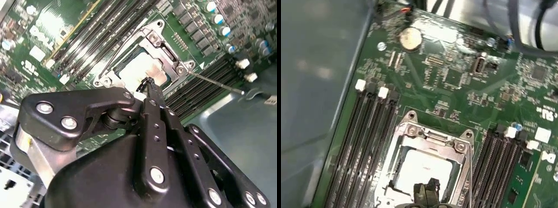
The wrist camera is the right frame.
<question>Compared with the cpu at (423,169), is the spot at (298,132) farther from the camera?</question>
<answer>No.</answer>
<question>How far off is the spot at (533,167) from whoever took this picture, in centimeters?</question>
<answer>17.8</answer>
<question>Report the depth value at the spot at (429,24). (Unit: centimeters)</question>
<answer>20.5</answer>
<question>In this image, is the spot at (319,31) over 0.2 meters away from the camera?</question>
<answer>No.</answer>
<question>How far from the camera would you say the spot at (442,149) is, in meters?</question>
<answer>0.200</answer>
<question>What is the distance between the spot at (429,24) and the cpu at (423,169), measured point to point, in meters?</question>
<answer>0.134</answer>
